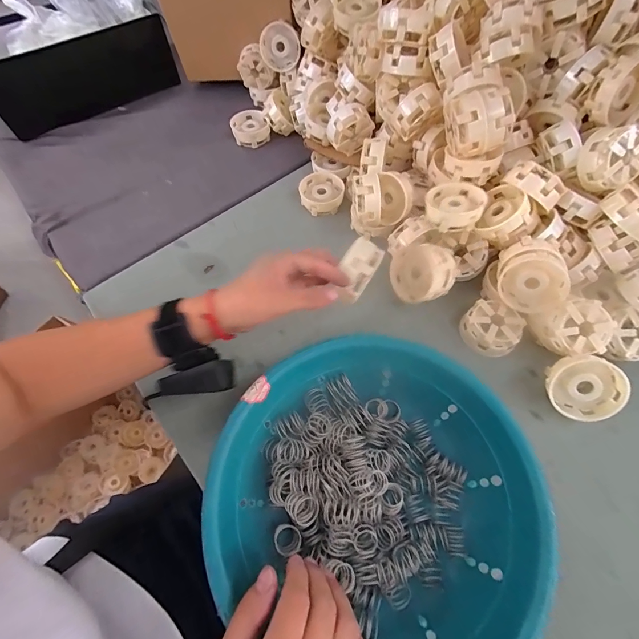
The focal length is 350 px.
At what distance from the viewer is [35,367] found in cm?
29.2

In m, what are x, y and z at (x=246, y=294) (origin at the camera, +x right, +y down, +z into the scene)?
(-0.065, -0.023, 0.310)

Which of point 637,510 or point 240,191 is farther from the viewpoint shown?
point 240,191

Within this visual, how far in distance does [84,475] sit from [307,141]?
1028 mm

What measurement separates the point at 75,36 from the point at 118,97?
0.371 feet

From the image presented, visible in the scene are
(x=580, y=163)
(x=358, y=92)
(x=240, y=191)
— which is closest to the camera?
(x=580, y=163)

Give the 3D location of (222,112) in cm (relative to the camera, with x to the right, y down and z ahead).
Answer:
(-18.1, -38.7, 64.9)

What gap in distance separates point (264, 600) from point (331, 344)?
0.197 m

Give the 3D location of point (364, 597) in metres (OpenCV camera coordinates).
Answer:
(0.038, 0.232, 0.289)

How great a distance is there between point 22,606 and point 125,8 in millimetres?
900

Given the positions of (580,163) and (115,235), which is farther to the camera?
(115,235)

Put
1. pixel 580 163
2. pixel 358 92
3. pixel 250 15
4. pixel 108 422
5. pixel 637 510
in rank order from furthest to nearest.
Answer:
pixel 108 422 > pixel 250 15 > pixel 358 92 > pixel 580 163 > pixel 637 510

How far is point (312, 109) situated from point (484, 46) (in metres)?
0.253

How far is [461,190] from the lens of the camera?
0.428 m

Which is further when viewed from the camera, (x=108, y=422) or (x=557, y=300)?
(x=108, y=422)

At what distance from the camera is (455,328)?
452 millimetres

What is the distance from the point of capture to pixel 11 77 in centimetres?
59.1

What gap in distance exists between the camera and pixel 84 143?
62.5cm

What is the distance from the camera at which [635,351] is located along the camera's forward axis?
1.268 ft

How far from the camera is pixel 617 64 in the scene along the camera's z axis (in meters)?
0.384

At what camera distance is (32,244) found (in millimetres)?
1368

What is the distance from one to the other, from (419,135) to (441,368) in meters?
0.337

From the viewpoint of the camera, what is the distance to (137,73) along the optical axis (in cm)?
67.9
